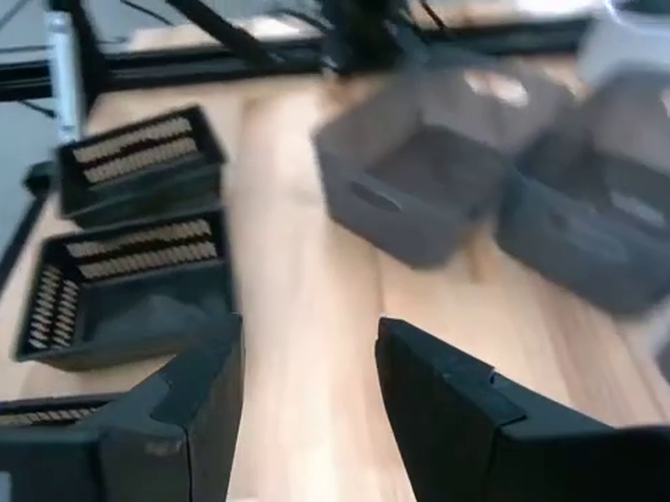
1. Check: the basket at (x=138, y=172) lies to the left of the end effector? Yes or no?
Yes
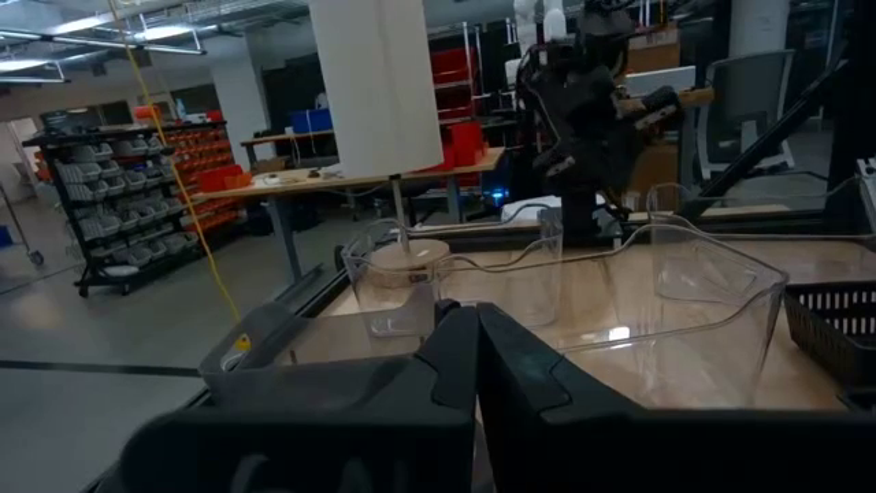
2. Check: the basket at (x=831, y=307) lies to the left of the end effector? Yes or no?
No
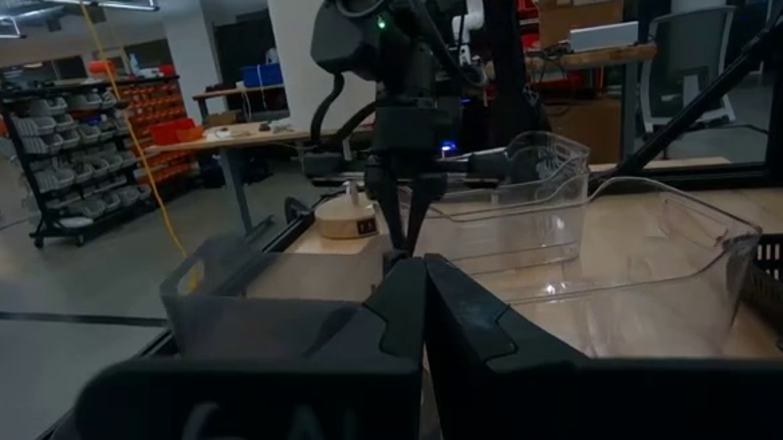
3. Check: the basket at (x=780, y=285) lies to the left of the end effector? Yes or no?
No
